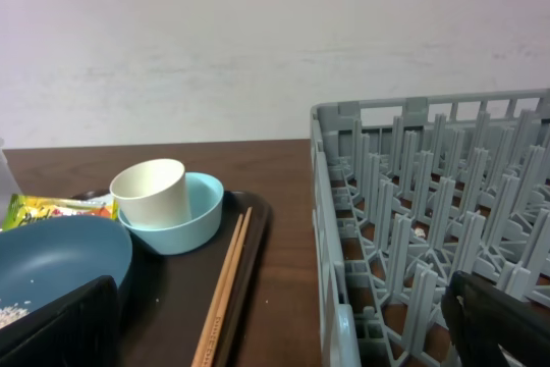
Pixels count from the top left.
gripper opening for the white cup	7 centimeters
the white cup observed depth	32 centimeters
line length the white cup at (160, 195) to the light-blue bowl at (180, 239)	5 centimeters
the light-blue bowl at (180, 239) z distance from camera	35 centimeters
